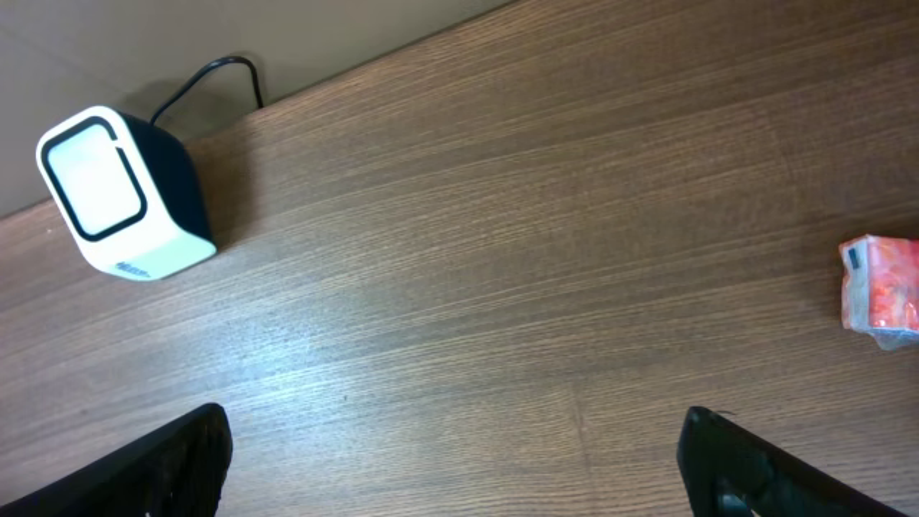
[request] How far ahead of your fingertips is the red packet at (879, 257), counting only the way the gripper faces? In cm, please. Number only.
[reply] 15.9
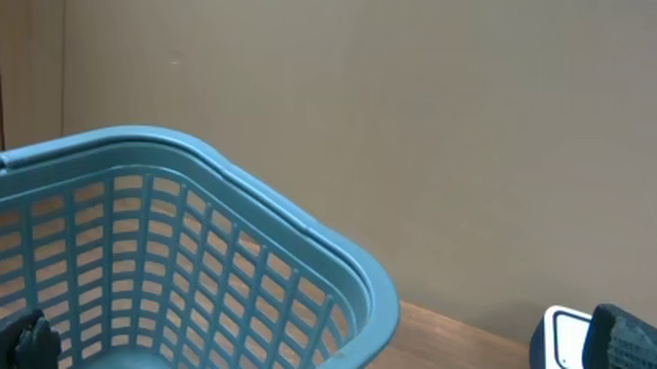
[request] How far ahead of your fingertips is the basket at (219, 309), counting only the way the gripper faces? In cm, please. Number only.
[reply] 29.4
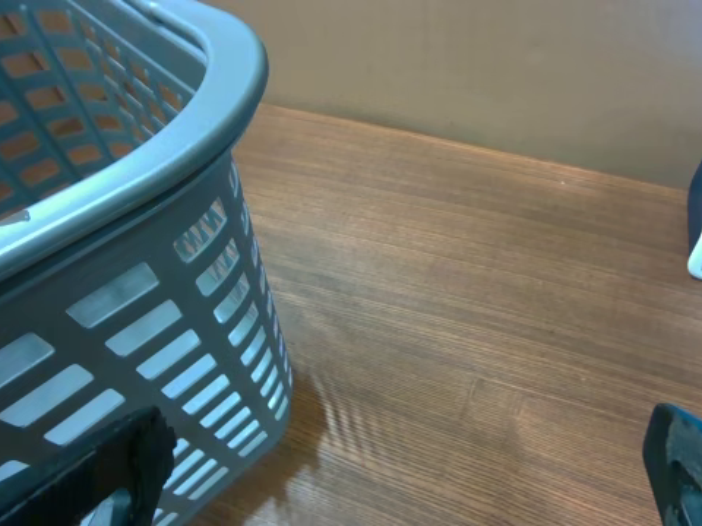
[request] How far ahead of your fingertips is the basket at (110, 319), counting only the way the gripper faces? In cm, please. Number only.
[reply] 6.3
